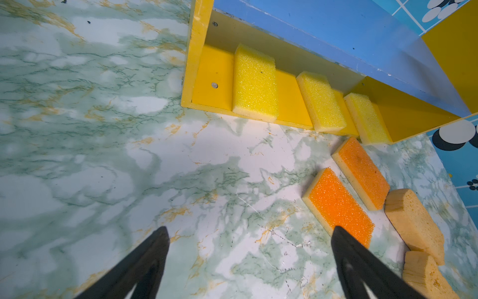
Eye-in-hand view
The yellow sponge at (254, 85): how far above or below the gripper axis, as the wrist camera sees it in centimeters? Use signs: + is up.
4.2
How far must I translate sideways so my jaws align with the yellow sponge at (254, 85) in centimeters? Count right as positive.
1.2
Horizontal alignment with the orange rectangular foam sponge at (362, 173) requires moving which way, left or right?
right
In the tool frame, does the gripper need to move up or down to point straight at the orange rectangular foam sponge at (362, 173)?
down
